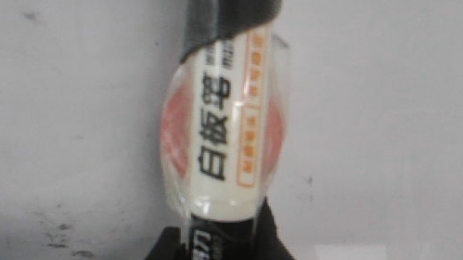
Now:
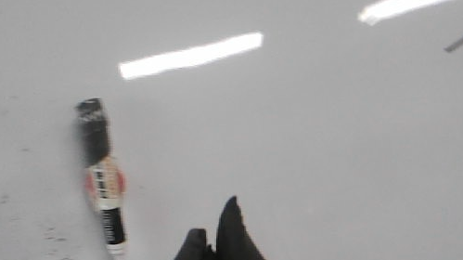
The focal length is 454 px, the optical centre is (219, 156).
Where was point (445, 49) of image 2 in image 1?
out of view
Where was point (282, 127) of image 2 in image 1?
out of view
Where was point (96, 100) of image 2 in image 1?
out of view
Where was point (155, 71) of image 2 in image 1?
out of view
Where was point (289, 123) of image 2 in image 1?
out of view
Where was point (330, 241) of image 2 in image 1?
out of view
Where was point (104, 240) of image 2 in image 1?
out of view
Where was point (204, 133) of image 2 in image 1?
out of view
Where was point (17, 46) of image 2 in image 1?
out of view
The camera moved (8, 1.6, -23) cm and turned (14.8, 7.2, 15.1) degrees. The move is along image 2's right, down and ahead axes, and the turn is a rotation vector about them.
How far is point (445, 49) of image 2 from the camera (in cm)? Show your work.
Same point in image 1: out of view, so can't triangulate
Depth ≈ 41.7 cm
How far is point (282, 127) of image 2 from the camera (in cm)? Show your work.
Same point in image 1: out of view, so can't triangulate
Depth ≈ 39.0 cm
